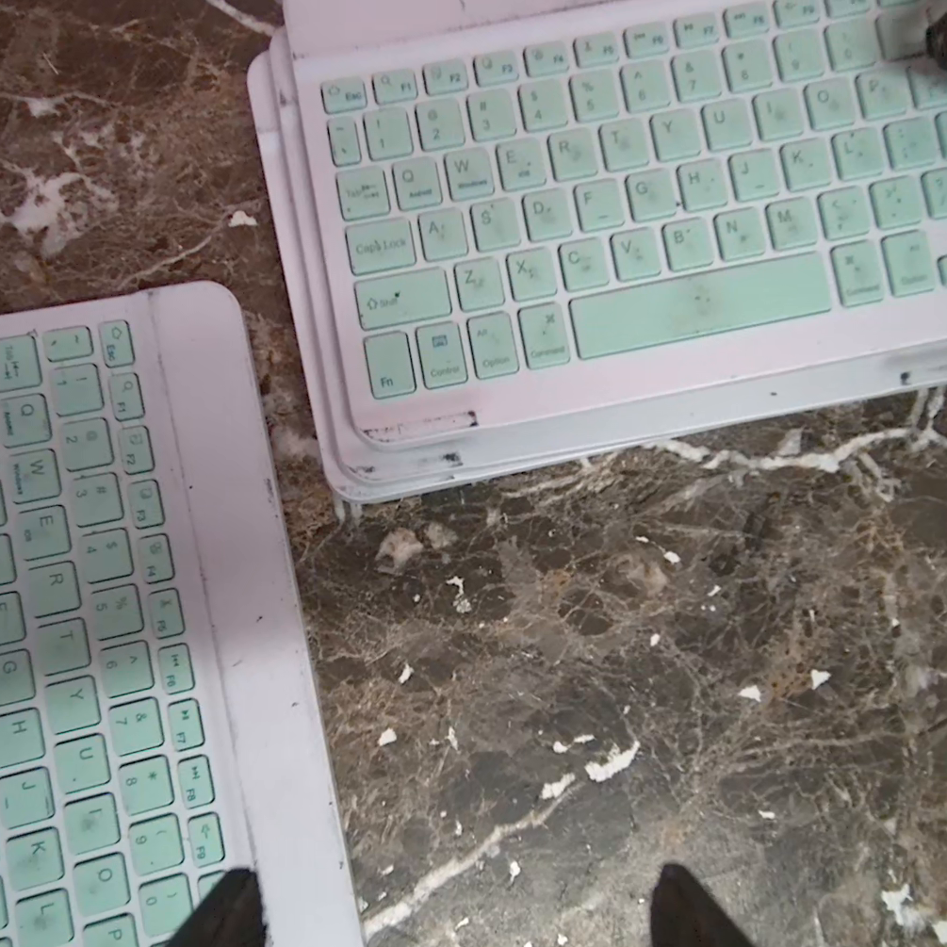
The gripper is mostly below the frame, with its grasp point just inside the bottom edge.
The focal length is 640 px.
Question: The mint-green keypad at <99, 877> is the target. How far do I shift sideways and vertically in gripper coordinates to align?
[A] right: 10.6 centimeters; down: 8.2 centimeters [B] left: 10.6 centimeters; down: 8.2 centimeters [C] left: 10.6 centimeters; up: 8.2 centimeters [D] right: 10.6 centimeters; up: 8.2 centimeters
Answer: B

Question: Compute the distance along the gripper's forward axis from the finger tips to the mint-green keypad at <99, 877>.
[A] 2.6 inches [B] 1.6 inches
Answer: A

